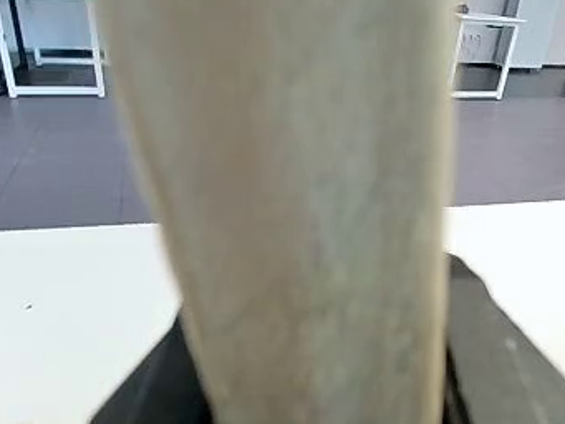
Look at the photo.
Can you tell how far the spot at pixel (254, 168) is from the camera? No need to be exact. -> Close to 5 centimeters.
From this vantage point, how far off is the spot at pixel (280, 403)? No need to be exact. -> It's roughly 5 centimeters from the lens.
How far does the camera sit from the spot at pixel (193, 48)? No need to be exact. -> About 4 centimeters from the camera.
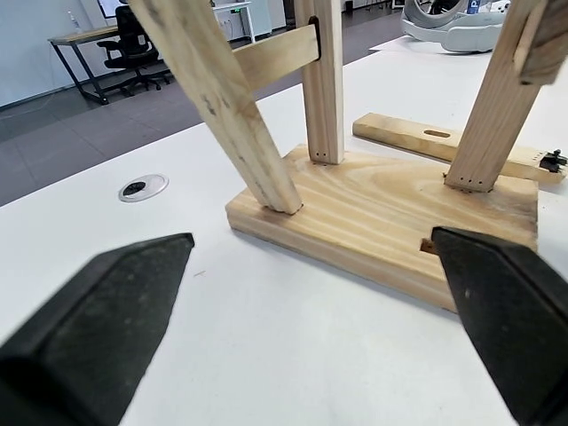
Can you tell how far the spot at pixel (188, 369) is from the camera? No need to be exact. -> Close to 18 centimeters.
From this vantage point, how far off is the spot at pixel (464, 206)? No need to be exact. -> It's roughly 22 centimeters from the lens.
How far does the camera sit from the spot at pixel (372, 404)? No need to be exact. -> About 16 centimeters from the camera.
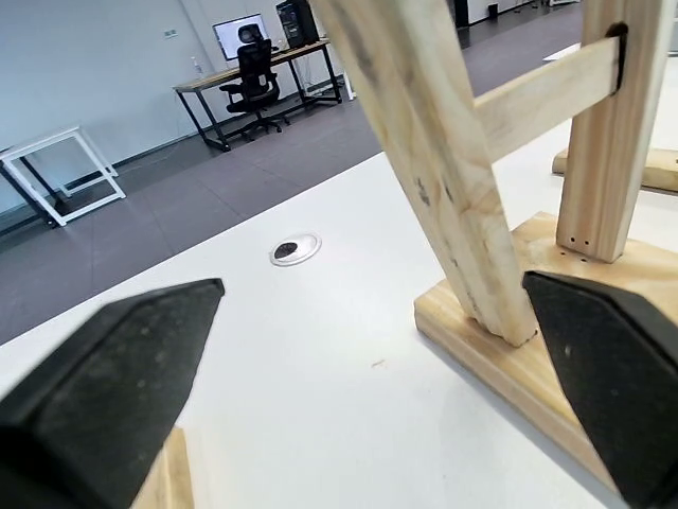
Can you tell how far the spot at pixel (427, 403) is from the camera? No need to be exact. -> Close to 20 centimeters.
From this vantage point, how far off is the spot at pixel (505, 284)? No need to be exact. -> It's roughly 16 centimeters from the lens.
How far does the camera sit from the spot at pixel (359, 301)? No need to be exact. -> About 29 centimeters from the camera.
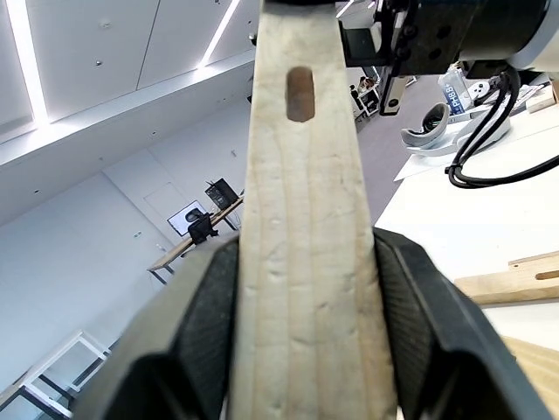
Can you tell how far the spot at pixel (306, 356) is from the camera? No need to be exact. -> Close to 7 centimeters.
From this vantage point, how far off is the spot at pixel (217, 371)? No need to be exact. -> It's roughly 6 centimeters from the lens.
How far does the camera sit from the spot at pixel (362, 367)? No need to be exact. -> About 7 centimeters from the camera.
